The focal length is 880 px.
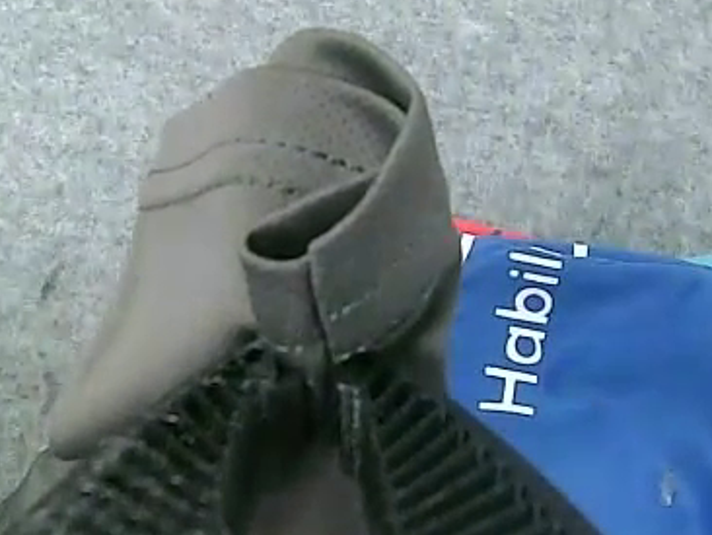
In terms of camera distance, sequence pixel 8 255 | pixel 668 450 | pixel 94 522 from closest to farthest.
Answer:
pixel 94 522
pixel 668 450
pixel 8 255

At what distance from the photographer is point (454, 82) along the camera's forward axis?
39.0 centimetres

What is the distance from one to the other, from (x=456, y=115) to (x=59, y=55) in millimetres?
173

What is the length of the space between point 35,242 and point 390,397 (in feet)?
0.906

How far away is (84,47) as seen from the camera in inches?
14.98

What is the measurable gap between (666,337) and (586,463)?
5.2cm

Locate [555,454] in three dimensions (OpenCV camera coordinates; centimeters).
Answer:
(6.9, 6.4, 30.7)

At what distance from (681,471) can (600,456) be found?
0.027 meters

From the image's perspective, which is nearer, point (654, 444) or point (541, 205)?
point (654, 444)

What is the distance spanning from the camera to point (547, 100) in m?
0.391

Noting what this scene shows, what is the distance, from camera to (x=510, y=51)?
1.299 feet

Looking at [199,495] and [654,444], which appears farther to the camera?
[654,444]

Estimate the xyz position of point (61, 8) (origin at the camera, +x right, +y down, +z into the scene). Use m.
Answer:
(-0.128, -0.113, 0.384)

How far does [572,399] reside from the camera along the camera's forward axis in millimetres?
313

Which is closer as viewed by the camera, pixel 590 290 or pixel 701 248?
pixel 590 290

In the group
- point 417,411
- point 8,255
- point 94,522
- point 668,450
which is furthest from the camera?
point 8,255

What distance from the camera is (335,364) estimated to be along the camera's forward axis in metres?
0.129

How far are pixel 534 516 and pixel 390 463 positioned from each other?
0.019 meters

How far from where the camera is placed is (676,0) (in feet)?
1.339

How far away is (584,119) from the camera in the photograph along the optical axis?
390 mm

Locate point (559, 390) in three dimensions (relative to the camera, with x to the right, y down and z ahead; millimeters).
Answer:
(73, 44, 316)

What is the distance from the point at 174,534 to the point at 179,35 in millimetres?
324

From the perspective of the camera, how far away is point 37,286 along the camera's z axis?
1.165ft
